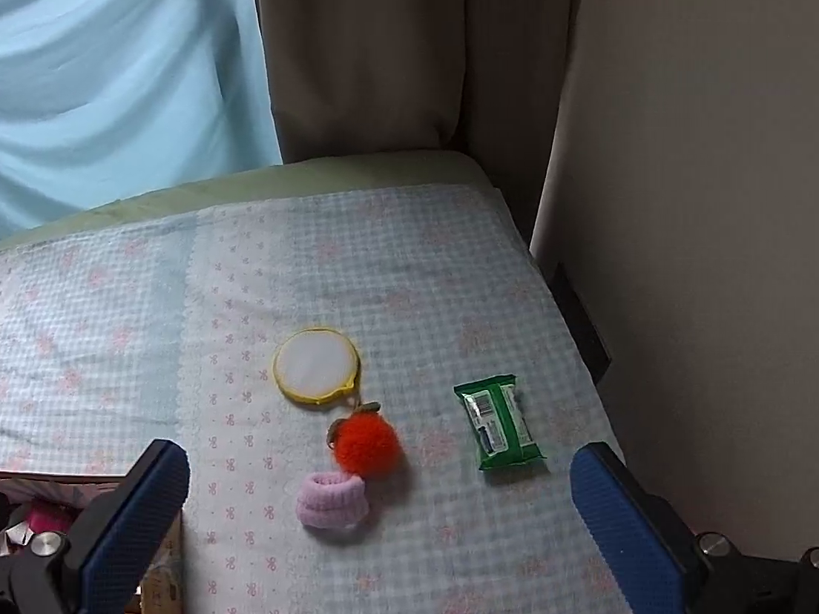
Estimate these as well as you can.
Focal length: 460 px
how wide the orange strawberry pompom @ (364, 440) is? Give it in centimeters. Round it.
~7 cm
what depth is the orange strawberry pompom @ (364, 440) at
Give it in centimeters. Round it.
~45 cm
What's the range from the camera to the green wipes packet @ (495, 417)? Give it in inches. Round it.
~19 in
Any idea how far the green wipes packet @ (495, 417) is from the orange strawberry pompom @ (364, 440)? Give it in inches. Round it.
~6 in
